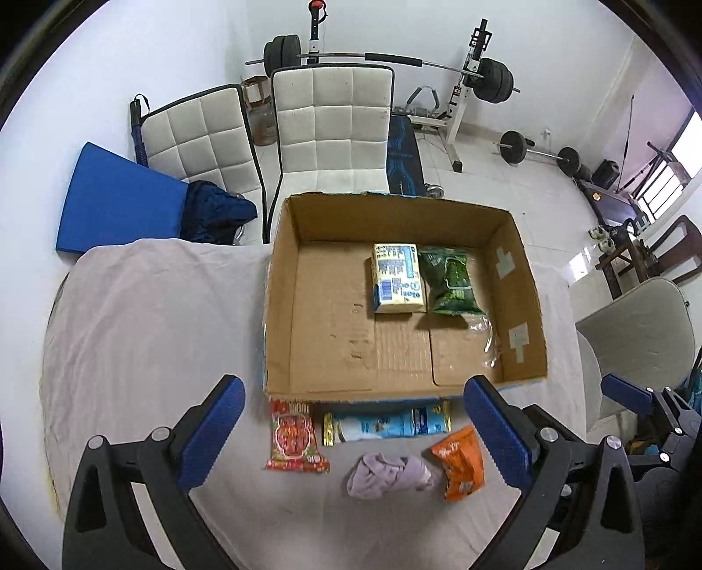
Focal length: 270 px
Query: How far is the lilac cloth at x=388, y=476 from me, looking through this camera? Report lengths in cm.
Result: 27.0 cm
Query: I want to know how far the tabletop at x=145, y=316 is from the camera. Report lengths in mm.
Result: 353 mm
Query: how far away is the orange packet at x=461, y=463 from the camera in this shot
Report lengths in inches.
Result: 11.0 in
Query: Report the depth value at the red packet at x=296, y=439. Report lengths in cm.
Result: 29.2 cm
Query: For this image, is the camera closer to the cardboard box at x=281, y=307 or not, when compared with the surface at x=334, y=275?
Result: yes
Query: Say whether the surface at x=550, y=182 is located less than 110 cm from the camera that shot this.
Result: no
